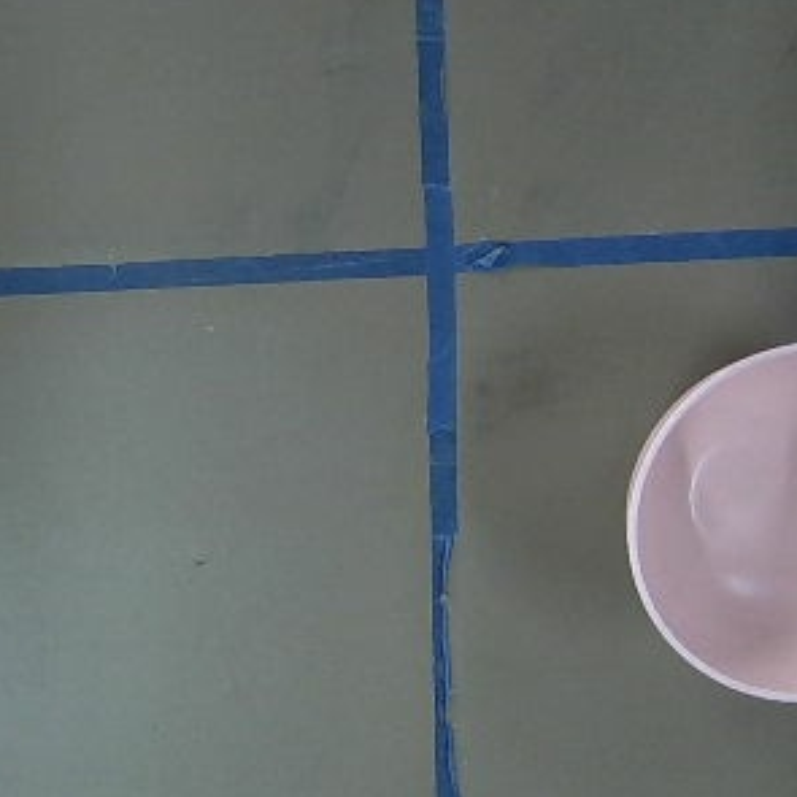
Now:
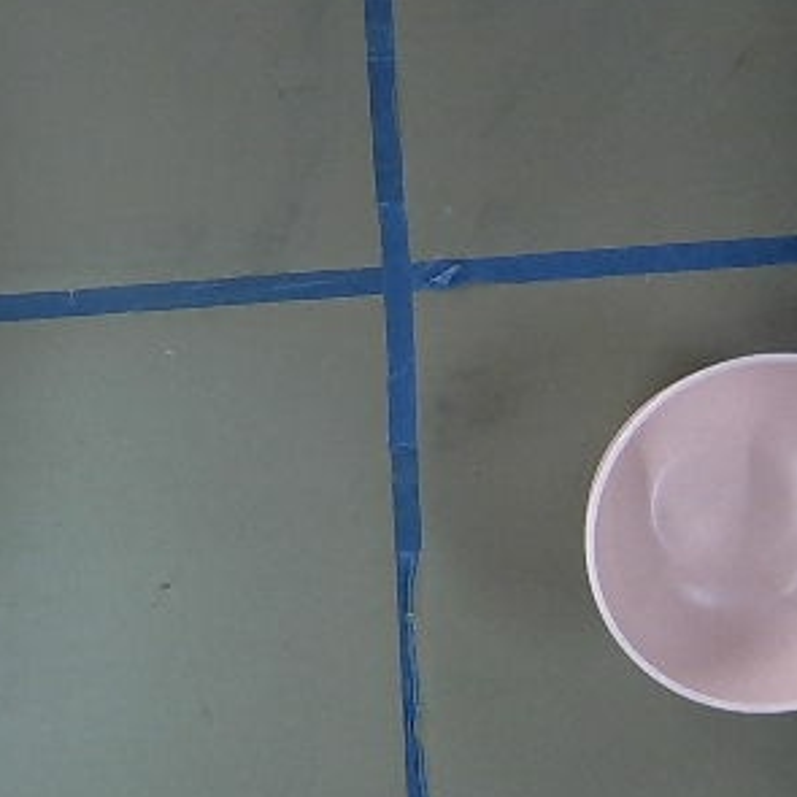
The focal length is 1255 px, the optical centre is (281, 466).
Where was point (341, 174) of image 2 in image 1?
[388, 153]
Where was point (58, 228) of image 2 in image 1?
[101, 201]
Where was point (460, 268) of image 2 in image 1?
[505, 251]
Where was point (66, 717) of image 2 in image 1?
[96, 693]
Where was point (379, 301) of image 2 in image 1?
[422, 282]
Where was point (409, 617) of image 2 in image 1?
[443, 600]
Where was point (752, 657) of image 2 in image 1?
[789, 647]
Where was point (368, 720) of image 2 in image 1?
[399, 702]
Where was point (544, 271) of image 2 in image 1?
[588, 255]
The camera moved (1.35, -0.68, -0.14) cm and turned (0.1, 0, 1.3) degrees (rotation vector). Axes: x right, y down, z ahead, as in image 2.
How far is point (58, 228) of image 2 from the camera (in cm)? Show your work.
Match in image 1: (101, 201)
Lens distortion: small
Corrected for the turn = (101, 201) rotated by (-0.1, 0, -1.3) degrees = (95, 207)
Parallax in x = 95 − 58 = 37 px
Pixels from centre = 95 − 281 = -186 px
Depth = (focal length × move right − pixels from centre × move ahead) / parallax = (1255 × 1.35 − (-186) × (-0.14)) / 37 = (1694.25 − 26.04) / 37 = 1668.21 / 37 = 45.1 cm
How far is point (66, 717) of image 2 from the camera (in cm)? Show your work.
Match in image 1: (96, 693)
Lens distortion: small
Corrected for the turn = (96, 693) rotated by (-0.1, 0, -1.3) degrees = (101, 699)
Parallax in x = 101 − 66 = 35 px
Pixels from centre = 101 − 281 = -180 px
Depth = (focal length × move right − pixels from centre × move ahead) / parallax = (1255 × 1.35 − (-180) × (-0.14)) / 35 = (1694.25 − 25.2) / 35 = 1669.05 / 35 = 47.7 cm
